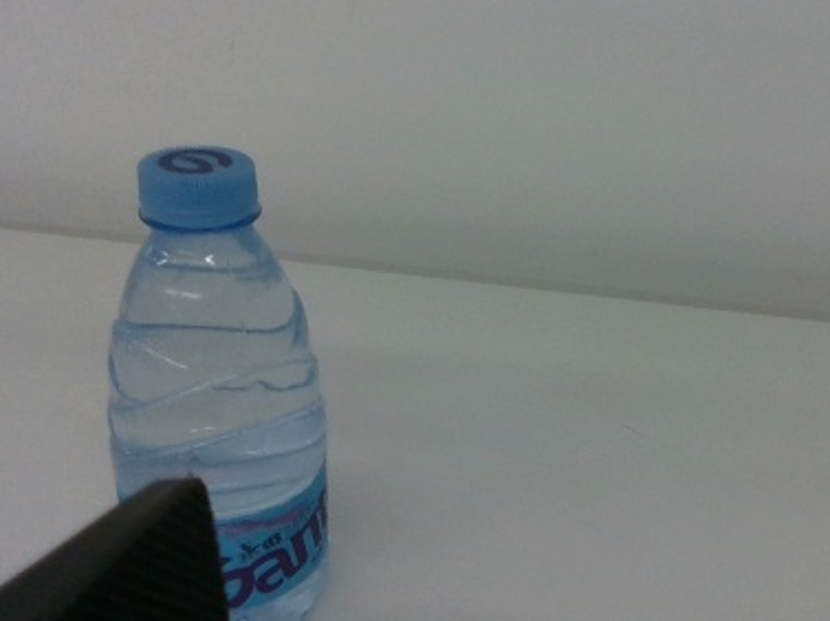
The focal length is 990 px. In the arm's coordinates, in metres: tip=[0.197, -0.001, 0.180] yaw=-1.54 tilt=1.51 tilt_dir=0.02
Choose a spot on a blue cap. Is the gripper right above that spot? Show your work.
Blue cap: at (197, 186)
Going straight down, the gripper lands: below the picture
Offset right in the picture ~ -0.101 m
Offset up in the picture ~ 0.162 m
Picture right, in the arm's axes = (cos(yaw), sin(yaw)) = (cos(-1.54), sin(-1.54)) = (0.031, -1.000)
Picture up, in the arm's axes = (-sin(yaw), cos(yaw)) = (1.000, 0.031)
Move = offset right * picture right + offset up * picture up = -0.101 * (0.031, -1.000) + 0.162 * (1.000, 0.031) = (0.159, 0.106) m
Goal = tip + move = (0.197, -0.001) + (0.159, 0.106) = (0.356, 0.105) m
Length of the move = sqrt(0.159**2 + 0.106**2) = 0.191 m
Lined up (within 0.02 m)? 0.191 >= 0.02, so no
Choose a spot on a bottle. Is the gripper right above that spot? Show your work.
Bottle: at (216, 417)
Going straight down, the gripper lands: below the picture
Offset right in the picture ~ -0.095 m
Offset up in the picture ~ 0.157 m
Picture right, in the arm's axes = (cos(yaw), sin(yaw)) = (cos(-1.54), sin(-1.54)) = (0.031, -1.000)
Picture up, in the arm's axes = (-sin(yaw), cos(yaw)) = (1.000, 0.031)
Move = offset right * picture right + offset up * picture up = -0.095 * (0.031, -1.000) + 0.157 * (1.000, 0.031) = (0.154, 0.100) m
Goal = tip + move = (0.197, -0.001) + (0.154, 0.100) = (0.351, 0.099) m
Length of the move = sqrt(0.154**2 + 0.100**2) = 0.184 m
Lined up (within 0.02 m)? 0.184 >= 0.02, so no
